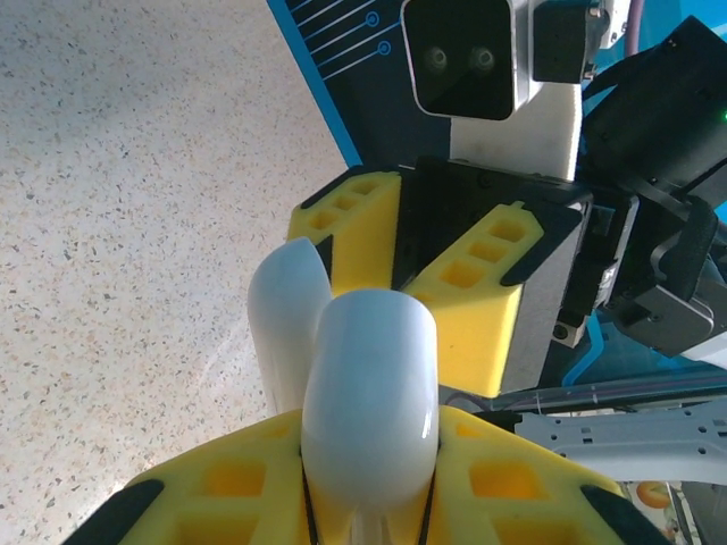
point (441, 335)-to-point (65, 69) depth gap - 162 mm
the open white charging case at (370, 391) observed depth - 60 mm
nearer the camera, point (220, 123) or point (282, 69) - point (220, 123)
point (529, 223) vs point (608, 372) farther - point (608, 372)
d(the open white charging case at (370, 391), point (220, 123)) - 386 mm
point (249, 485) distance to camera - 66 mm
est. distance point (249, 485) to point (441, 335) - 62 mm
